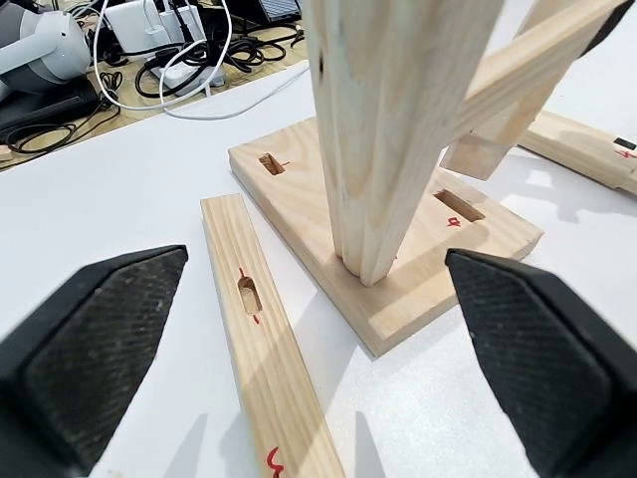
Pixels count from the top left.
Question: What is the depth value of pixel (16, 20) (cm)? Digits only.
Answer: 41.6

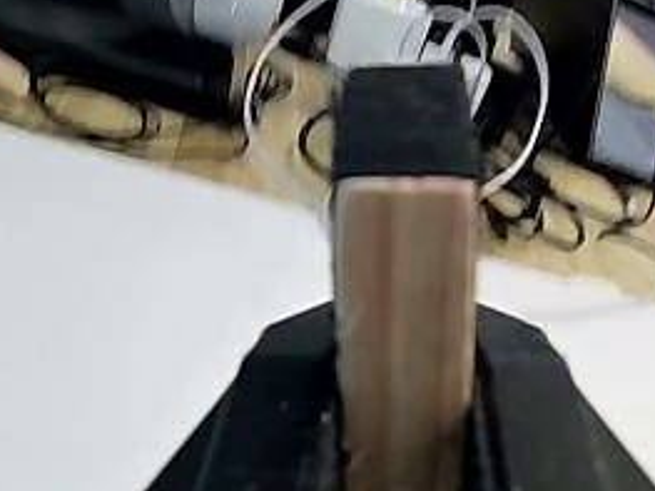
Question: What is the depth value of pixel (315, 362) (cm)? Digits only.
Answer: 7.9

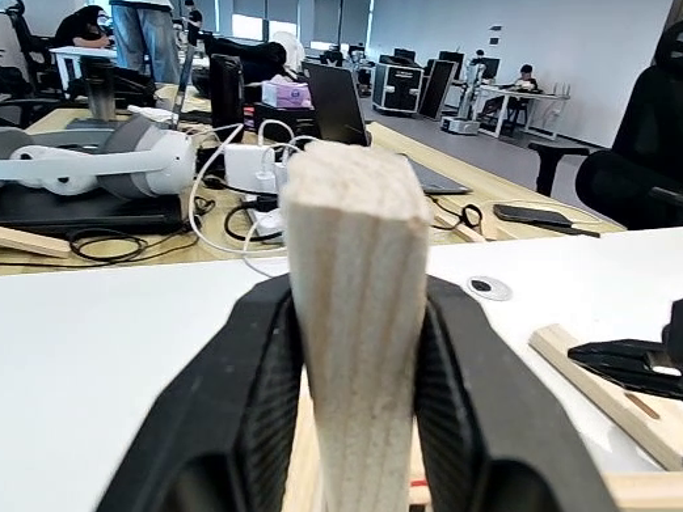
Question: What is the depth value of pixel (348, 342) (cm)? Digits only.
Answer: 7.5

